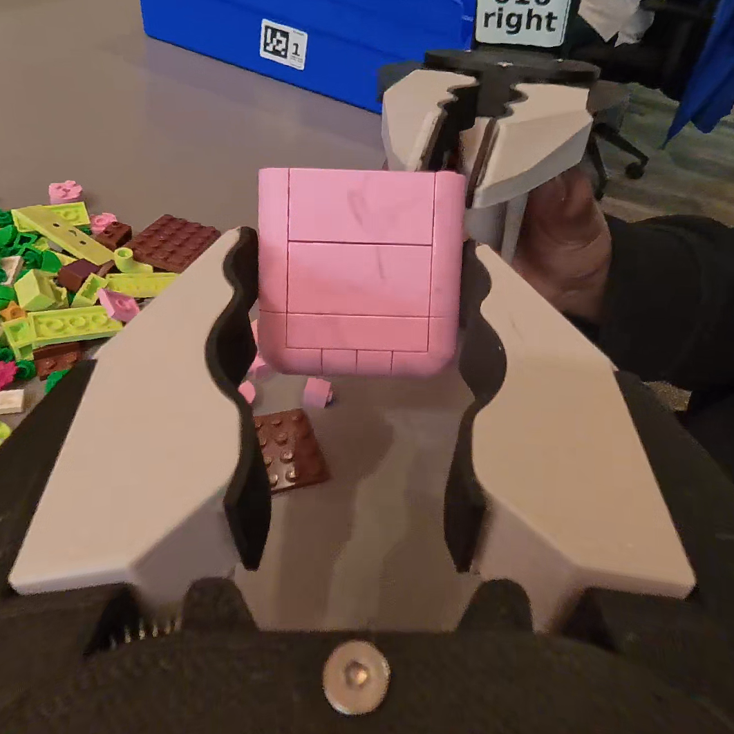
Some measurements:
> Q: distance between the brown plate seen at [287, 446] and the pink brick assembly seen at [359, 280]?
Approx. 10.8cm.
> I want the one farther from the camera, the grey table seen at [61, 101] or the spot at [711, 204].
The spot at [711, 204].
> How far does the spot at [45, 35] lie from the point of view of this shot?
Approx. 41.8cm.
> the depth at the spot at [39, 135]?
Approx. 32.3cm.
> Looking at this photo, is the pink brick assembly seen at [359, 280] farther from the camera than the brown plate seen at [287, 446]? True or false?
False.
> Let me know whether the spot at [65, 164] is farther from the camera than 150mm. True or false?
True.
